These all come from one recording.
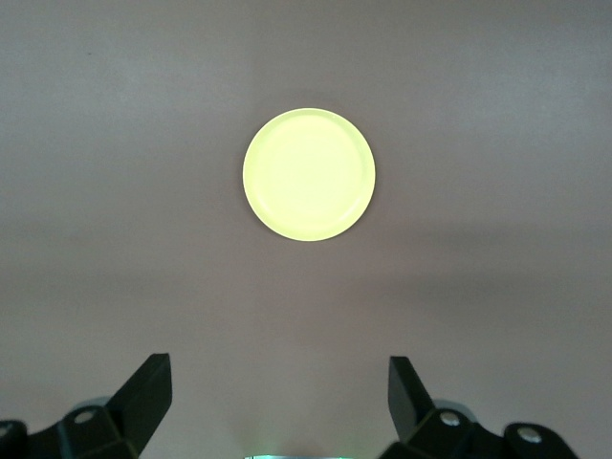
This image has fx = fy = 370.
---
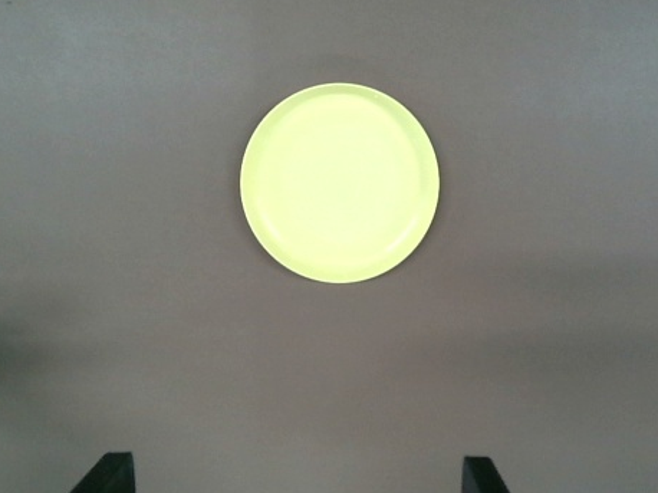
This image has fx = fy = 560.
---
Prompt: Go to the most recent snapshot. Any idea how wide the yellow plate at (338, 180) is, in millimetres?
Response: 186

